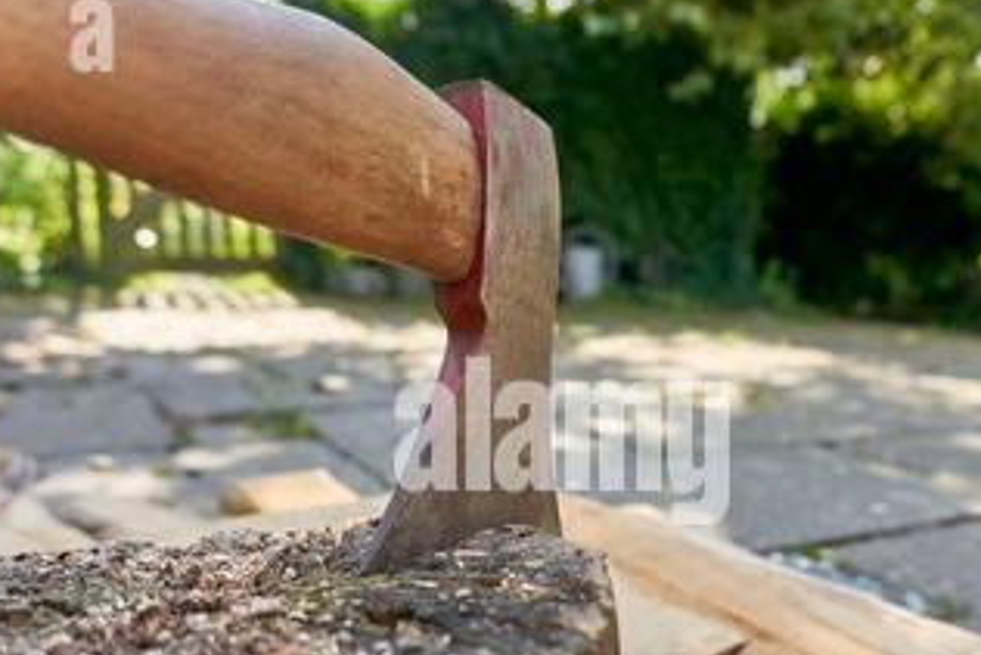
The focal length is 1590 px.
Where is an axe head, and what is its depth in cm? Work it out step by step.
Location: (492, 349)
Edges: (454, 541), (523, 107)
Size in pixels = sqrt((523 - 454)^2 + (541 - 107)^2) = 439 px
Physical size: about 12.5 cm
Distance = focal length * physical size / size in pixels = 1590 * 12.5 / 439 = 45.3 cm
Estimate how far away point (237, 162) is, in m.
0.405
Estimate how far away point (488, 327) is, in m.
0.450
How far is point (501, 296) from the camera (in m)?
0.451
